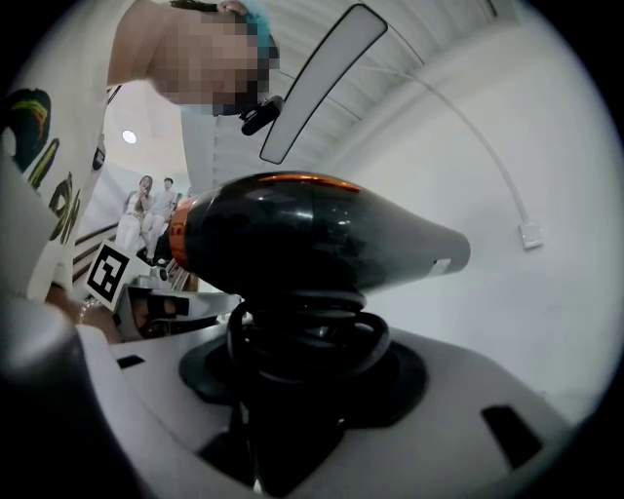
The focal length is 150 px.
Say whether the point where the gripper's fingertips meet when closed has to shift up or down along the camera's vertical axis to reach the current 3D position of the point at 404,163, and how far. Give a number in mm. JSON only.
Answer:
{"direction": "up", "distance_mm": 583}

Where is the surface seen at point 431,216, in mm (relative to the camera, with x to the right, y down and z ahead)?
(617, -153, 619)

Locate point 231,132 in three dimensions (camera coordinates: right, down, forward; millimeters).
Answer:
(-787, -1157, 1159)

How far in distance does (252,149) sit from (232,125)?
35.7cm

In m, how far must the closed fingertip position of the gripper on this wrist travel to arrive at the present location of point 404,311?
0.81

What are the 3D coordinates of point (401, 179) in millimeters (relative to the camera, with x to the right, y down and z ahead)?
(566, -417, 785)

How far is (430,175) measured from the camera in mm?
624

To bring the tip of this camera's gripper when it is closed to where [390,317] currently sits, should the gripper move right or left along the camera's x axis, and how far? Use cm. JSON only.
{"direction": "right", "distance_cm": 46.0}

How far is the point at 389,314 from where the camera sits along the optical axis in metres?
0.73

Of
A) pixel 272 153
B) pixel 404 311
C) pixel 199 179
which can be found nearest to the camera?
pixel 404 311

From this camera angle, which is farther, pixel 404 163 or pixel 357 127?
pixel 357 127

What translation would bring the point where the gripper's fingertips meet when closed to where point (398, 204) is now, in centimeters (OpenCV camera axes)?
(54.1, -31.2, 69.0)

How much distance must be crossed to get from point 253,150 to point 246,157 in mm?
142

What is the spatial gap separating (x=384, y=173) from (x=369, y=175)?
145 mm

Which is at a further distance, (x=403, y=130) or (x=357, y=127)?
(x=357, y=127)

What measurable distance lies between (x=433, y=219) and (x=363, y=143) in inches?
35.87

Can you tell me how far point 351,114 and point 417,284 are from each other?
1.52m

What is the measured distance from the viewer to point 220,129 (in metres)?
1.09

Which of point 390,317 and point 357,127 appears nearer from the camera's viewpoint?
point 390,317

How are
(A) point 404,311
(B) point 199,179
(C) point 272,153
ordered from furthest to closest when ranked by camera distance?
(B) point 199,179, (C) point 272,153, (A) point 404,311

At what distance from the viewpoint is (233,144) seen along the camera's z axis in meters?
1.31

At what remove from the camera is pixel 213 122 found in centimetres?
95.2

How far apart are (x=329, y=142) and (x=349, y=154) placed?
1.286 ft

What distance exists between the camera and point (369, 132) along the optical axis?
1.03 metres

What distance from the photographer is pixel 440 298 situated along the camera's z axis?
525 mm

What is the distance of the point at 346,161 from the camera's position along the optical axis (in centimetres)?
126.0

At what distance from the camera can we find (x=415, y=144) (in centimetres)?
69.1
